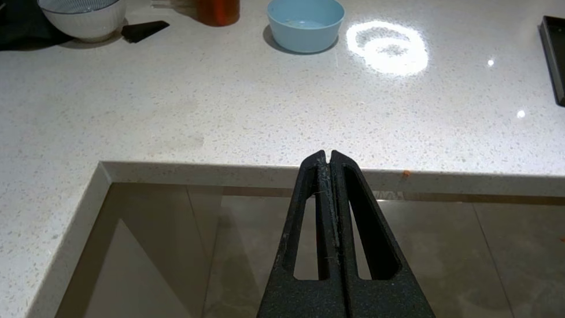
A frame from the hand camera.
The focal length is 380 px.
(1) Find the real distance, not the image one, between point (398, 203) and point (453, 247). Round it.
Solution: I get 0.26 metres.
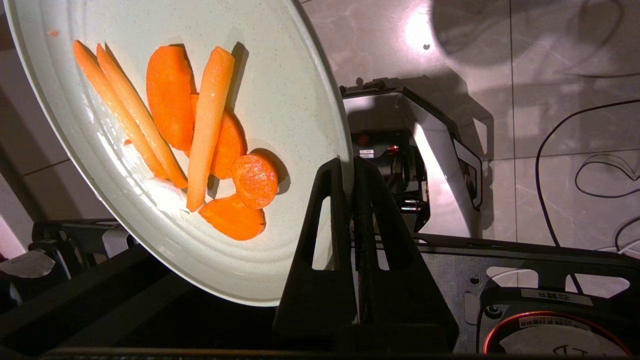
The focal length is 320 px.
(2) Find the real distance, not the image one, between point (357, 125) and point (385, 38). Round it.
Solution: I get 0.34 metres.
